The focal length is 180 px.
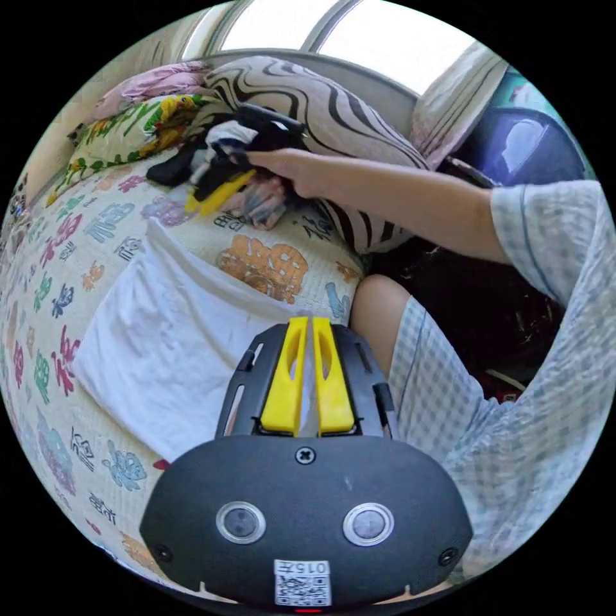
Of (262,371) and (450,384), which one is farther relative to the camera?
(450,384)

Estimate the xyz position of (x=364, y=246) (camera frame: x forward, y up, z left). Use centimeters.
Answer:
(35.0, 14.1, -11.1)

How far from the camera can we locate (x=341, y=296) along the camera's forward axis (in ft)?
1.141

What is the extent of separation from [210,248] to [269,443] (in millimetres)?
350

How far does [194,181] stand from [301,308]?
0.413 m

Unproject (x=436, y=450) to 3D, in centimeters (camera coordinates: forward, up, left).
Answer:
(16.6, -18.4, -17.0)

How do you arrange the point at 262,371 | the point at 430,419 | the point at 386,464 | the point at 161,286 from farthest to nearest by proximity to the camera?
the point at 161,286
the point at 430,419
the point at 262,371
the point at 386,464

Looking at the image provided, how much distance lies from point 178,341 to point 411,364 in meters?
0.346

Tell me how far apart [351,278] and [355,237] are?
3.47 inches

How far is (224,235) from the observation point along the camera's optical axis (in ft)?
1.054

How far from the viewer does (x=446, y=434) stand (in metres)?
0.172

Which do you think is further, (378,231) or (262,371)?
(378,231)

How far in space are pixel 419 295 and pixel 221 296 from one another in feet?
1.260

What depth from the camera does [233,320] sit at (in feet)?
0.831

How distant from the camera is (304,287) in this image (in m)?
0.327

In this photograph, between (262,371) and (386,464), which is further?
(262,371)

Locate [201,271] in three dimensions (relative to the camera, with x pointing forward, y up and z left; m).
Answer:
(0.275, 0.074, 0.190)

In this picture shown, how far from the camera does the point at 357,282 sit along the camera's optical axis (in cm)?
38.8

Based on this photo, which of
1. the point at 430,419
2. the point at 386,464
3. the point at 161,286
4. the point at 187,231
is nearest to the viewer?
the point at 386,464

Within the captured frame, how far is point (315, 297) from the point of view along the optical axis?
0.325 metres

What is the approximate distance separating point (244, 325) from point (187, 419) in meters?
0.159

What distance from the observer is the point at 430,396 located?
0.207 metres

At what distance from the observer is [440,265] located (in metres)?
0.327
